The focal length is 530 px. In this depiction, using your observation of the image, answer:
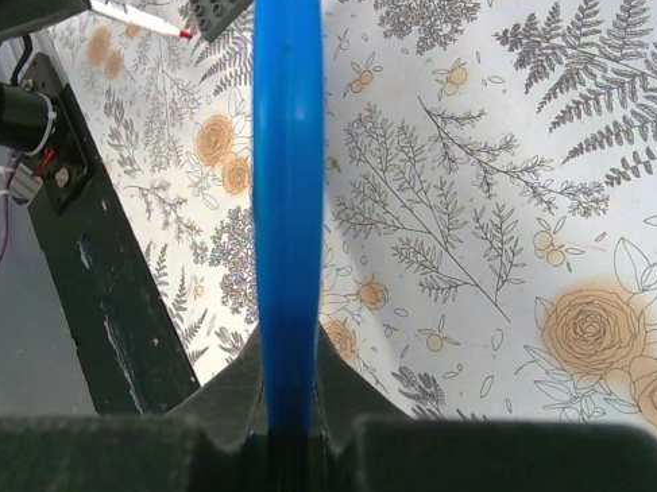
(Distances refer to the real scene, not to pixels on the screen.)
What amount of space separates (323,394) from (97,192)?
46.1 cm

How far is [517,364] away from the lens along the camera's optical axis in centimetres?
26.6

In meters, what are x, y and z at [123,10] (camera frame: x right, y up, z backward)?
(-0.111, 0.128, -0.281)

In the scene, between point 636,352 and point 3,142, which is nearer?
point 636,352

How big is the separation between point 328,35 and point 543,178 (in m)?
0.175

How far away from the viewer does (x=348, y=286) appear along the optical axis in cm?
32.5

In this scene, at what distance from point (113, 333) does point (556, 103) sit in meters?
0.377

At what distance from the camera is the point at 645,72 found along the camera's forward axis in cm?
25.3

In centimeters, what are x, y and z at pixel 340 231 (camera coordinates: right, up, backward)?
(0.7, 0.9, -33.3)

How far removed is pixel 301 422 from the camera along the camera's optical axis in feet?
0.267

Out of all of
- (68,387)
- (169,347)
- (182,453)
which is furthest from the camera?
(68,387)

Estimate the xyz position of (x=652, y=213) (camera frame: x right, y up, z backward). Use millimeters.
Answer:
(144, 14, -243)

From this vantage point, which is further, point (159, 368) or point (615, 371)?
point (159, 368)

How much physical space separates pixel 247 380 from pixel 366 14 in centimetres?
30.6

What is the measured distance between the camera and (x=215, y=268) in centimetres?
38.9

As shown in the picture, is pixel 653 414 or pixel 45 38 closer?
pixel 653 414

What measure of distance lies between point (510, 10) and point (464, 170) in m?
0.089

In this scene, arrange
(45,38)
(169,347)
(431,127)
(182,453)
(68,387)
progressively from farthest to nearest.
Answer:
(45,38) → (68,387) → (169,347) → (431,127) → (182,453)

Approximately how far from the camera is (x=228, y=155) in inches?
15.59

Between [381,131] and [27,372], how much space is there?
44.1 centimetres

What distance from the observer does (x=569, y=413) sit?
0.250 meters

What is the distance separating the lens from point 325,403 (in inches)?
3.35

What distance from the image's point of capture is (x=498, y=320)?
27.4 centimetres
